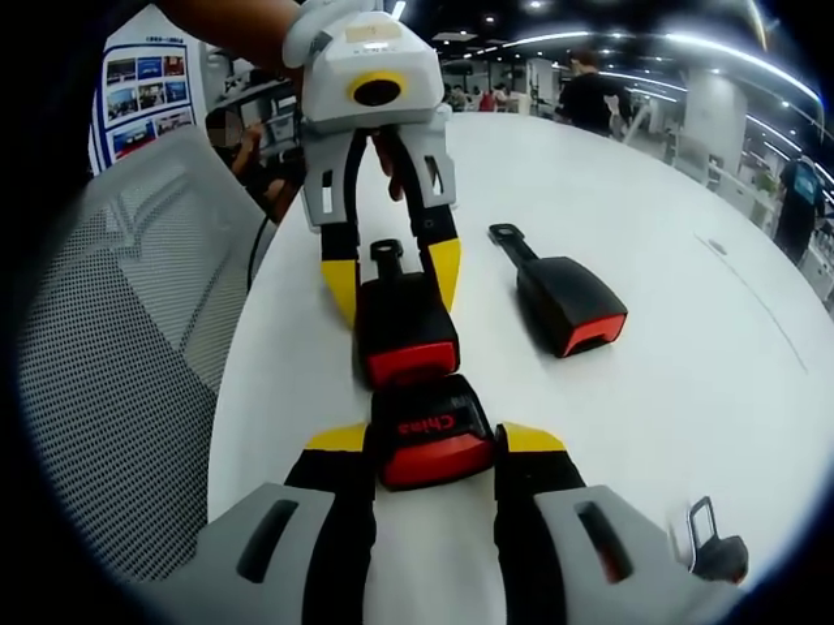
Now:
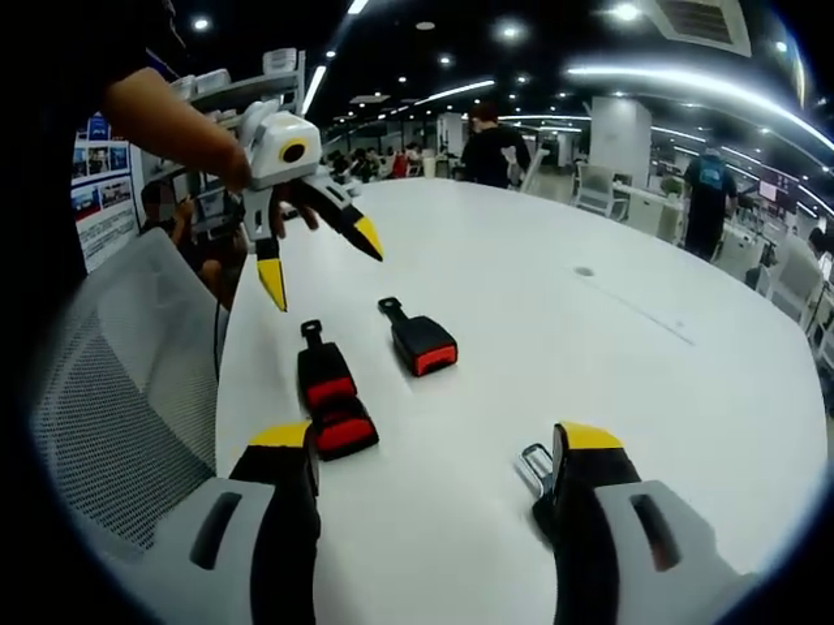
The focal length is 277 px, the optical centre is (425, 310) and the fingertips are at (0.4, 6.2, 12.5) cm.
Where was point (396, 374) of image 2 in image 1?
[523, 341]
